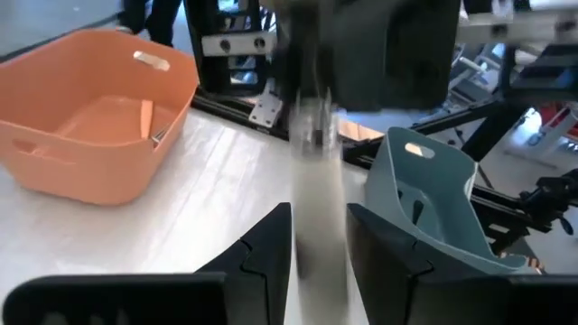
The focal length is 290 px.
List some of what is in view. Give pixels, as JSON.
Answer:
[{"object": "pale blurred strip", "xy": [316, 181]}]

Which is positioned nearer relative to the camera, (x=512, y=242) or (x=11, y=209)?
(x=11, y=209)

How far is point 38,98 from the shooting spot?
1.289ft

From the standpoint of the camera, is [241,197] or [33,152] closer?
[33,152]

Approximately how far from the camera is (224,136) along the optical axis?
1.899ft

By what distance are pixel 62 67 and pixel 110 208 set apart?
226 millimetres

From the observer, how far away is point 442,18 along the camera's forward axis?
101mm

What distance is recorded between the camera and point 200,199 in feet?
1.461

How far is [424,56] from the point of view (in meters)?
0.106

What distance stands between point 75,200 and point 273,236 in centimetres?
41.0

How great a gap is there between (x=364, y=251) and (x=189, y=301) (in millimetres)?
60

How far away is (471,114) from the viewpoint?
52.7cm

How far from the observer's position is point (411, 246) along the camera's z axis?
0.234 feet

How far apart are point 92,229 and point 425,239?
40.7cm

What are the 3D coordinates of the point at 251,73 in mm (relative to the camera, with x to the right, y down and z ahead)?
(-24, -56, 177)

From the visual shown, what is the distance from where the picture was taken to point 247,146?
57.8 centimetres

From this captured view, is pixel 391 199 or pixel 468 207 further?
pixel 468 207

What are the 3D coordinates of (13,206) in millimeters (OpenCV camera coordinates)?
(-333, 49, 346)
